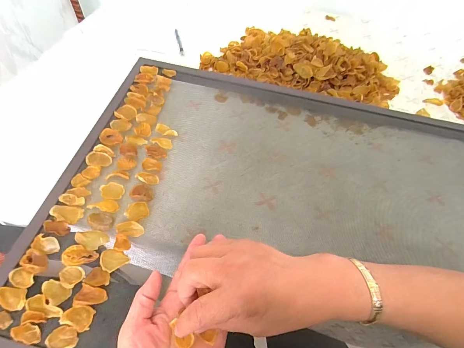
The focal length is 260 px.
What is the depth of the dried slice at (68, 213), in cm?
34.2
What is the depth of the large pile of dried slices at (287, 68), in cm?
57.3
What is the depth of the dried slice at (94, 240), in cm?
33.1
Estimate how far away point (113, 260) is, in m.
0.32
